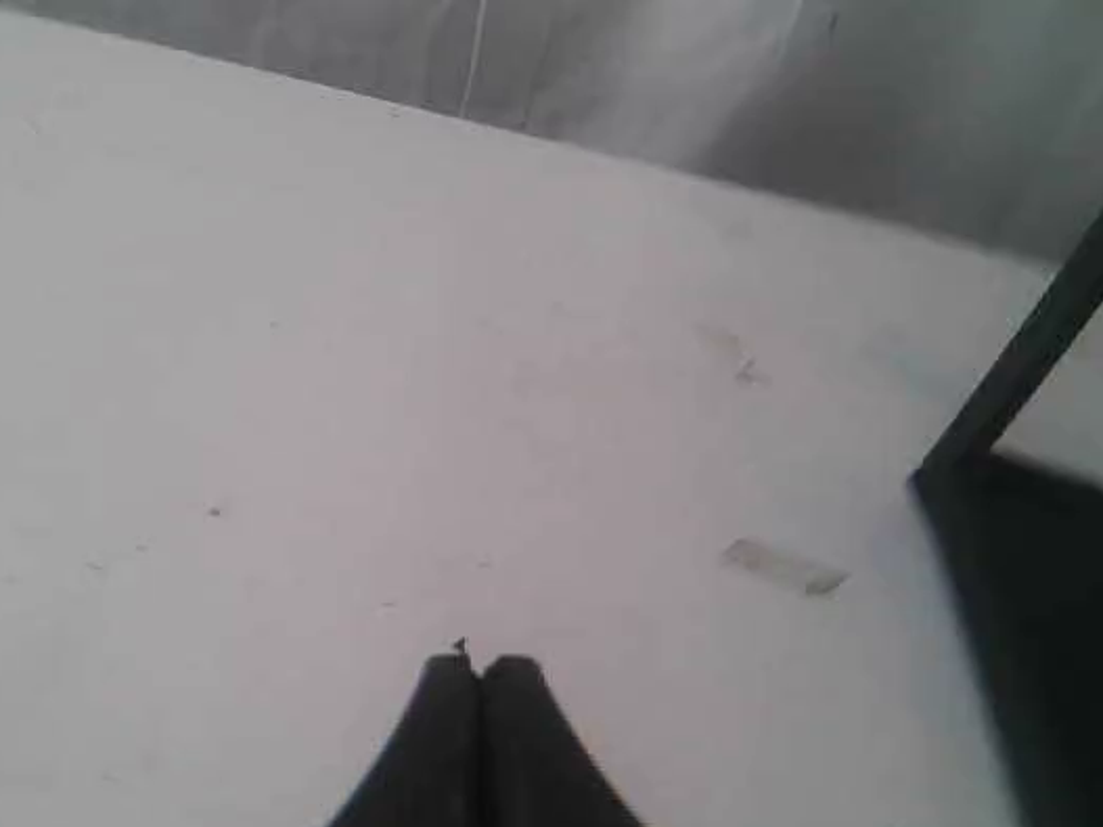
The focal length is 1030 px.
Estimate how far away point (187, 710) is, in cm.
28.0
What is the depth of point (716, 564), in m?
0.41
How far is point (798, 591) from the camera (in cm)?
41.0
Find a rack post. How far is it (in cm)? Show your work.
Pixel: (1037, 346)
Edges: (1017, 329), (1058, 361)
Apparent size = sqrt((1058 - 1017)**2 + (361 - 329)**2) = 52 px
Actual size ~ 2.1 cm
Distance = focal length * actual size / apparent size = 1030 * 2.1 / 52 = 41.6 cm
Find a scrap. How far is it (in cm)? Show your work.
Pixel: (785, 568)
Edges: (727, 547), (837, 588)
Apparent size = sqrt((837 - 727)**2 + (588 - 547)**2) = 117 px
Actual size ~ 4.7 cm
Distance = focal length * actual size / apparent size = 1030 * 4.7 / 117 = 41.4 cm
